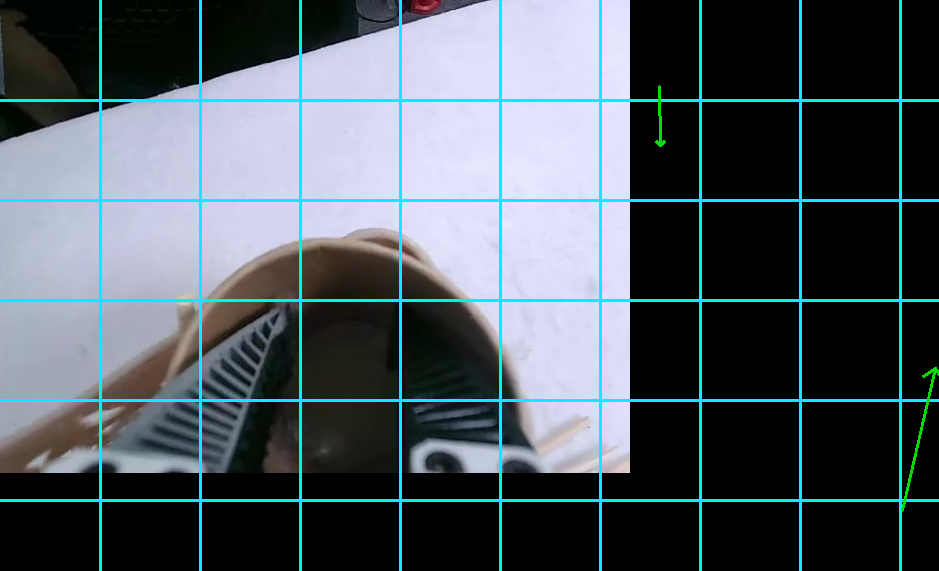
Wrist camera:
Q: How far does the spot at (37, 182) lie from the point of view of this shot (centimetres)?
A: 31.7 cm
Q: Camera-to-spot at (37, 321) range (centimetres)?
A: 28.4 cm
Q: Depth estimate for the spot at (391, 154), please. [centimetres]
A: 31.2 cm
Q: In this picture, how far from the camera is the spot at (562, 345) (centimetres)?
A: 26.9 cm
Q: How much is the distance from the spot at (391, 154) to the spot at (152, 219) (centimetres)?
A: 17.1 cm
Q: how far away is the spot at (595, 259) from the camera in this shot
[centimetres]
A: 28.5 cm
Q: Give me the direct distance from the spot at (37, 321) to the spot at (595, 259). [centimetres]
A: 35.7 cm
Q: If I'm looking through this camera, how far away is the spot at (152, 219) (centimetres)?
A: 30.4 cm
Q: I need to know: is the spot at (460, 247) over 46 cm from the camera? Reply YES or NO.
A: NO
